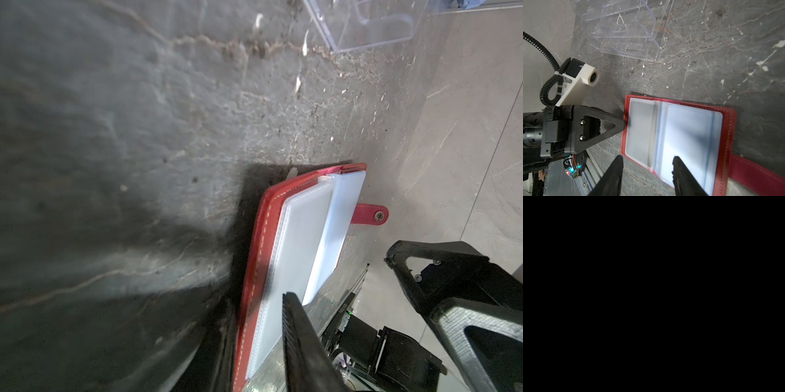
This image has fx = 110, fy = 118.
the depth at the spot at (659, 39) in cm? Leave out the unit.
17.3
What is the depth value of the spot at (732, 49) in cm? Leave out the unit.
11.7
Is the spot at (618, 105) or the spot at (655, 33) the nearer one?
spot at (655, 33)
